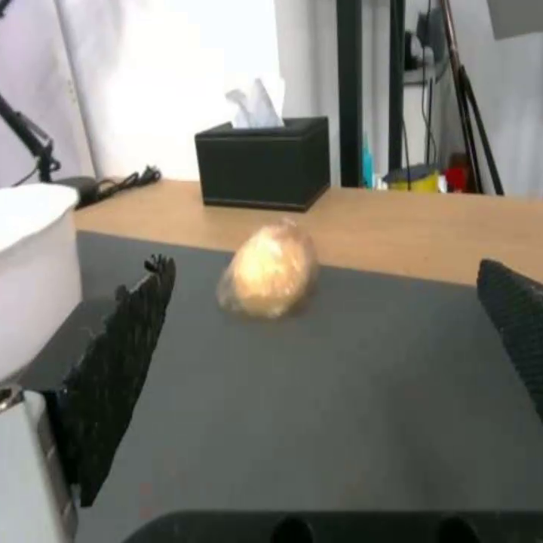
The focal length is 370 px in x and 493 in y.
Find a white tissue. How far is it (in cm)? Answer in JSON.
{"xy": [259, 108], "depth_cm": 60.6}
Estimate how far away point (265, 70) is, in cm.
67.8
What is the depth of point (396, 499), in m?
0.22
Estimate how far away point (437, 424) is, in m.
0.25
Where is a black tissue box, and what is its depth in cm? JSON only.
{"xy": [272, 168], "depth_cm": 57.7}
